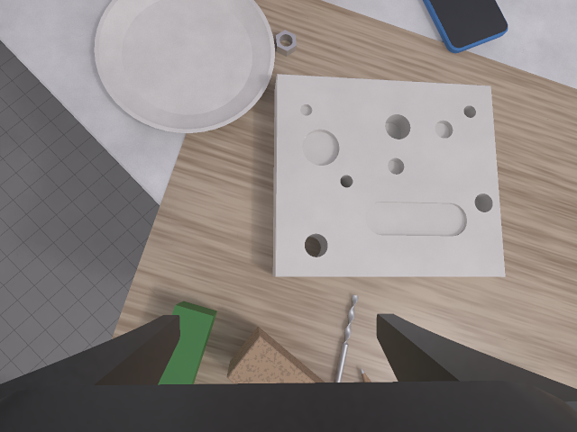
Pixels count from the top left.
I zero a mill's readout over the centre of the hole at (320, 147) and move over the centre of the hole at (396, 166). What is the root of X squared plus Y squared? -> 3 inches
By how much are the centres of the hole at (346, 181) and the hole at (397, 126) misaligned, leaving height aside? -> 3 inches
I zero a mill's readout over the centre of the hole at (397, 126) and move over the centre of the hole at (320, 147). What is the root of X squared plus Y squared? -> 3 inches
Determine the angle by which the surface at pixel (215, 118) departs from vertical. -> 63°
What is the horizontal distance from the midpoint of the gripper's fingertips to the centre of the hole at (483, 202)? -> 8 inches
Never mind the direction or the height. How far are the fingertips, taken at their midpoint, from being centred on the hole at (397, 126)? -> 8 inches
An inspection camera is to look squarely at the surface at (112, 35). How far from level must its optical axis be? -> 65°
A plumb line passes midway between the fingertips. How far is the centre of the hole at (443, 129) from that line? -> 9 inches
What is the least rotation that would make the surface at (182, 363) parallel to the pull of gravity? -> 90°
